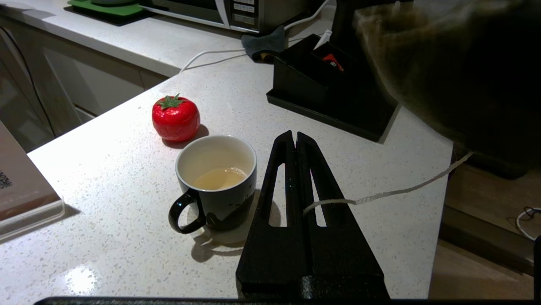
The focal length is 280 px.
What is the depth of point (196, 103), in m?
0.562
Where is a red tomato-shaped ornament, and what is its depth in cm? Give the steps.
Location: (175, 112)
Edges: (152, 122), (199, 114)
Size in the image = √((199 − 152)² + (122 − 114)²) = 48 px
Actual size ≈ 7.4 cm
Depth = focal length × actual size / size in the image = 280 × 7.4 / 48 = 43.2 cm
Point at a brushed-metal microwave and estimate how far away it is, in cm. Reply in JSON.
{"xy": [254, 16], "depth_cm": 73.3}
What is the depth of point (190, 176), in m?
0.318
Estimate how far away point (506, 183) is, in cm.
154.6
